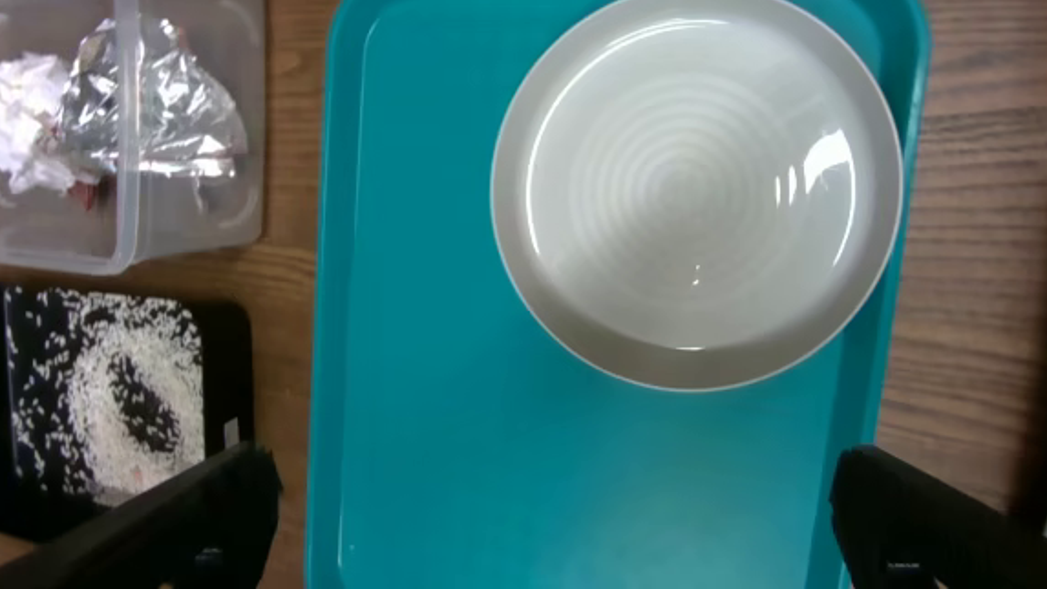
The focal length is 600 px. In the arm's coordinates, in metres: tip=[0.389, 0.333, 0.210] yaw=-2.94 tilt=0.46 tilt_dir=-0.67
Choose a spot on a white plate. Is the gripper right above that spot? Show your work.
White plate: at (698, 178)
Spot straight below the gripper: (683, 294)
Gap right in the image ~ 0.006 m
Gap up in the image ~ 0.057 m
Image right, in the arm's axes = (cos(yaw), sin(yaw)) = (cos(-2.94), sin(-2.94)) = (-0.980, -0.200)
Image up, in the arm's axes = (-sin(yaw), cos(yaw)) = (0.200, -0.980)
Move = gap right * image right + gap up * image up = 0.006 * (-0.980, -0.200) + 0.057 * (0.200, -0.980) = (0.006, -0.057) m
Target = tip + move = (0.389, 0.333) + (0.006, -0.057) = (0.395, 0.276) m
Distance to move = sqrt(0.006**2 + (-0.057)**2) = 0.057 m
Lined up (within 0.02 m)? 0.057 >= 0.02, so no
